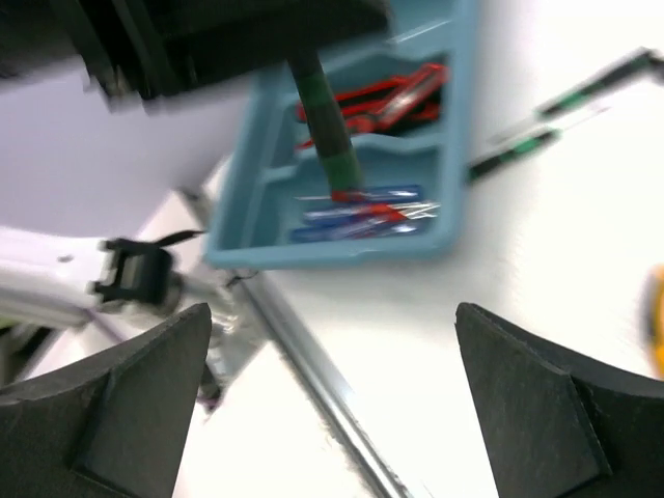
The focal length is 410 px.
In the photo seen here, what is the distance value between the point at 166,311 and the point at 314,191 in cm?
21.6

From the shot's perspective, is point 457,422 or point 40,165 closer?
point 457,422

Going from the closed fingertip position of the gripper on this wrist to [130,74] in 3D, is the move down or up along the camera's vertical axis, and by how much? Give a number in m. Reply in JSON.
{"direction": "up", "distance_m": 0.085}

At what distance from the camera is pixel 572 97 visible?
0.38m

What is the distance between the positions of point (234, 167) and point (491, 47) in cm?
33.1

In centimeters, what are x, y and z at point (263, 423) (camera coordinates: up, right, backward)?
(-18.6, -8.0, -43.9)

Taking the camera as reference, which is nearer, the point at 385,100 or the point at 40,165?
the point at 385,100

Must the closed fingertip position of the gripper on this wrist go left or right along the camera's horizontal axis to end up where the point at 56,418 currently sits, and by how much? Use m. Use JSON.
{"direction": "left", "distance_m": 0.045}

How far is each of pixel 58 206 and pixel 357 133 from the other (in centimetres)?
50.9

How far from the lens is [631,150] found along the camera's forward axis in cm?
34.0

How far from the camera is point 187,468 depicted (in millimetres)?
475

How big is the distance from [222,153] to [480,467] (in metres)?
0.64

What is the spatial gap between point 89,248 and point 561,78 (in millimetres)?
499

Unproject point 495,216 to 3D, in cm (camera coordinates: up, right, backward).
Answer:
(3.4, 15.0, -38.6)

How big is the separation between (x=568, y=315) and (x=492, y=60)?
29.8cm

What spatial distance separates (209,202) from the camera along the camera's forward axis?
2.247 feet

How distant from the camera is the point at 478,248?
1.258ft

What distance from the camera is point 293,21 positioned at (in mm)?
146

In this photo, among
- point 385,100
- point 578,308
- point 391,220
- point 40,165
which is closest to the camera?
point 578,308

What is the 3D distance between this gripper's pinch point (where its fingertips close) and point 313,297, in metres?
0.33

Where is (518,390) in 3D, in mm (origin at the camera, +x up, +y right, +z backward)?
(-34, 44, -99)

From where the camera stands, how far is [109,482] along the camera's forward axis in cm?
8.3

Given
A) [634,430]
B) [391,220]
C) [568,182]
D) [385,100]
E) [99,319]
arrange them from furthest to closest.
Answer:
[99,319] → [385,100] → [391,220] → [568,182] → [634,430]

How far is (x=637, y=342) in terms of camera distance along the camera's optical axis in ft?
0.95

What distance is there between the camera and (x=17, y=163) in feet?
1.90

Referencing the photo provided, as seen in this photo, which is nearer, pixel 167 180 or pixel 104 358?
pixel 104 358

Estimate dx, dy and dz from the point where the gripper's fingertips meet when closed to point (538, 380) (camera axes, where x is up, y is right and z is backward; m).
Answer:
(-0.005, 0.046, 0.060)
